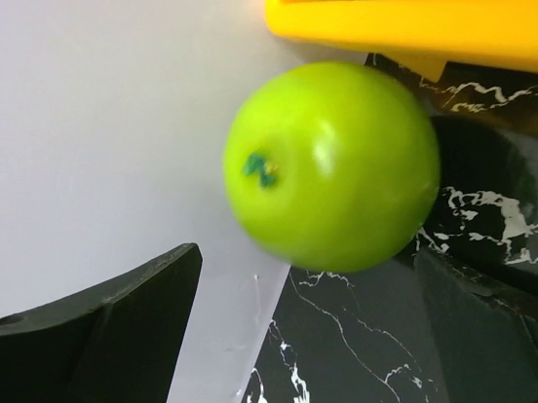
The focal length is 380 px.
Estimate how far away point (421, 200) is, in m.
0.125
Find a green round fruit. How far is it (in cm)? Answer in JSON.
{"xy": [332, 158], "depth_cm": 11.3}
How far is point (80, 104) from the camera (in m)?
0.146
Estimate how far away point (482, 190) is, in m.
0.137
